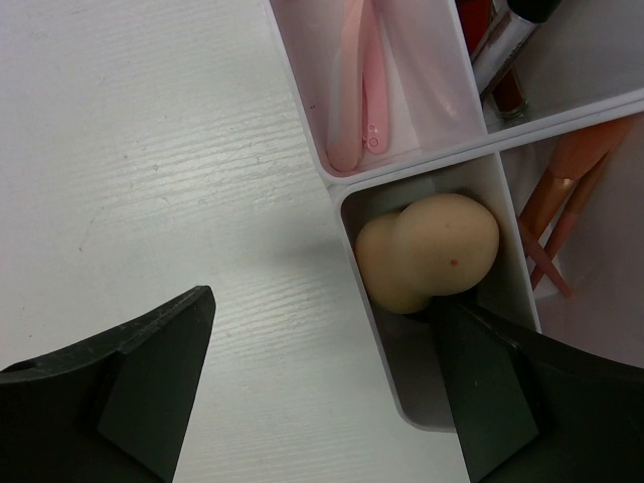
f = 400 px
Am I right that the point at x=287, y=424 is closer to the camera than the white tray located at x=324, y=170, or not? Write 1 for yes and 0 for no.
0
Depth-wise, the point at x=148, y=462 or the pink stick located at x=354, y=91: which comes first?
The point at x=148, y=462 is nearer the lens.
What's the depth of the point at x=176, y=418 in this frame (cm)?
It's about 11.4 cm away.
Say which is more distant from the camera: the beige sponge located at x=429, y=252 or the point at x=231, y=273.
The point at x=231, y=273 is the farther one.
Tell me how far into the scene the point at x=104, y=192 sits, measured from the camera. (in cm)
The point at x=104, y=192 sits about 20.8 cm away.
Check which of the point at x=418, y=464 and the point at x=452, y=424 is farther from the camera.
The point at x=418, y=464 is the farther one.
